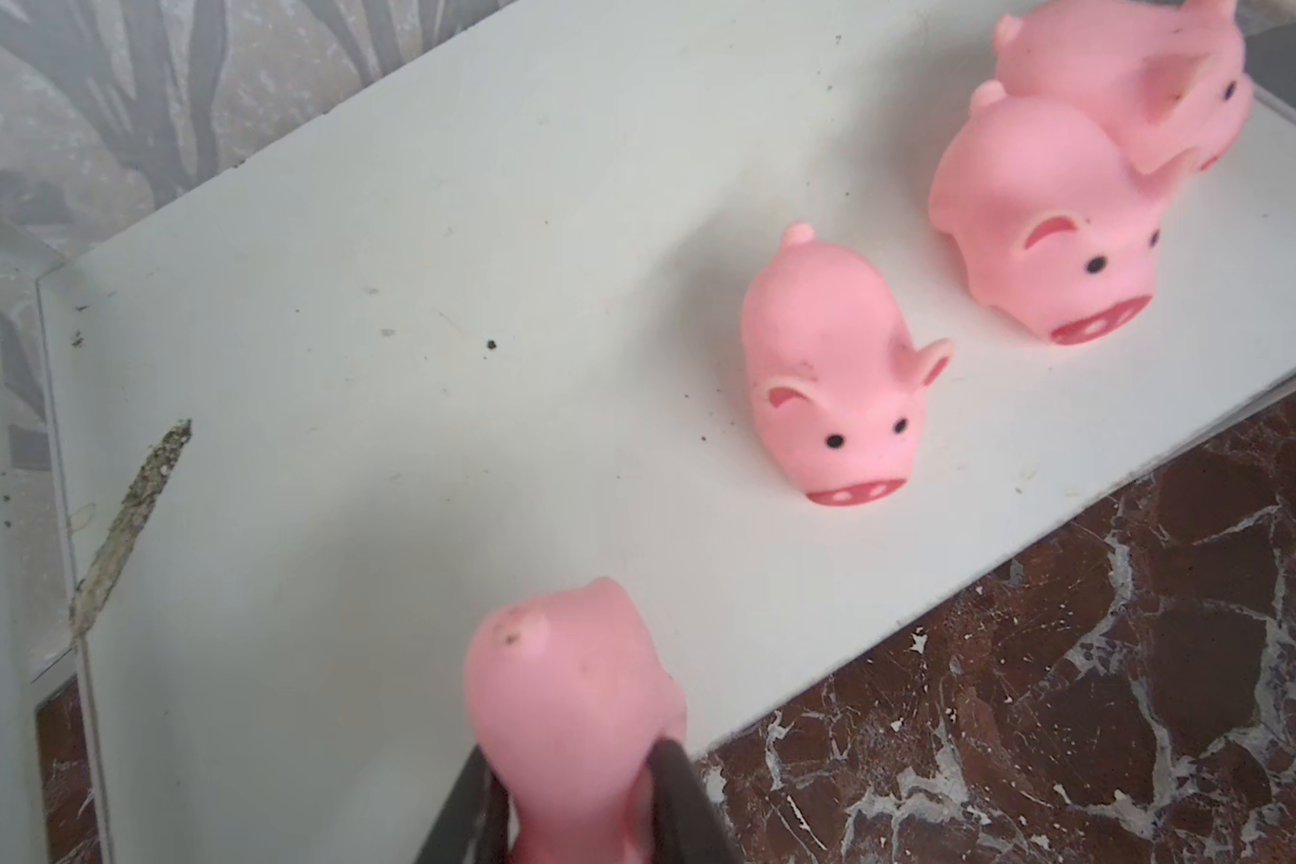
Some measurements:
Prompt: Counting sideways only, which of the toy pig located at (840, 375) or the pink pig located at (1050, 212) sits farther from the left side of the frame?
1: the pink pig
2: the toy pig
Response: 1

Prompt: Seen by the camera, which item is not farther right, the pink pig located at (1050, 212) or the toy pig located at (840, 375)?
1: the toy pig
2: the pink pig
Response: 1

